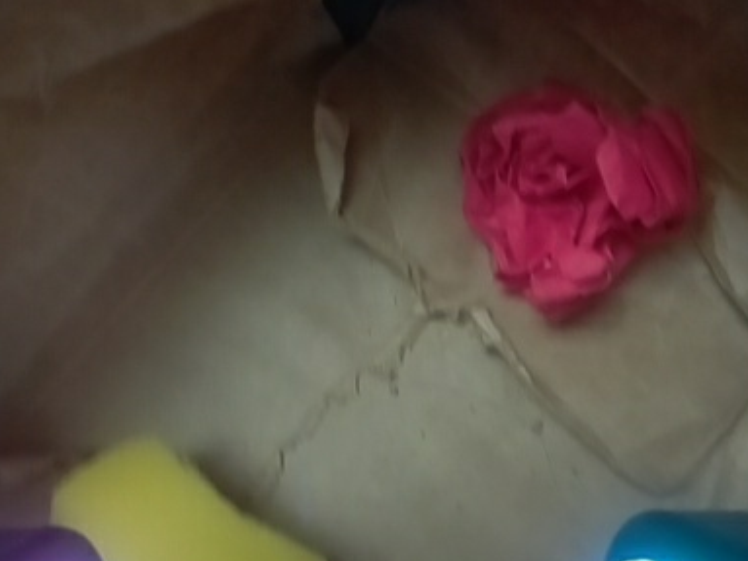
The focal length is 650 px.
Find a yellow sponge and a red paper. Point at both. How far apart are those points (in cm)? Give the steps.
Yellow sponge: pixel (190, 558), depth ~ 14.7 cm
Red paper: pixel (575, 188), depth ~ 17.0 cm
Offset in the image plane ~ 13.3 cm
Depth offset = 17.0 - 14.7 = 2.3 cm
Straight-line distance = sqrt(offset in the image plane**2 + depth offset**2) = sqrt(13.3**2 + 2.3**2) = 13.5 cm
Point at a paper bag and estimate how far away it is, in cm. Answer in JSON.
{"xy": [40, 159], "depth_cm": 16.2}
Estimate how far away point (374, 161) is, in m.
0.201
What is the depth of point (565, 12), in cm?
17.4
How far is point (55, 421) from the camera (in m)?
0.198
